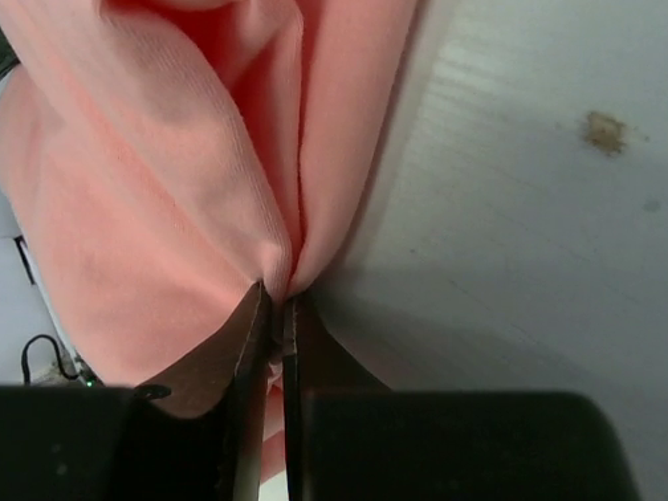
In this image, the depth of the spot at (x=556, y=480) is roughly 32 millimetres.
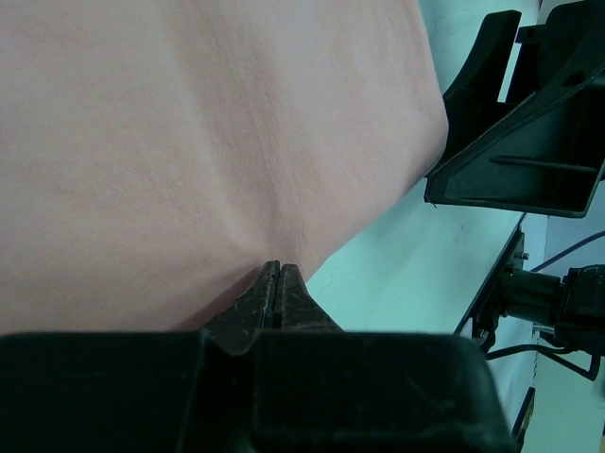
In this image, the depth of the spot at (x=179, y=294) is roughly 122 millimetres.
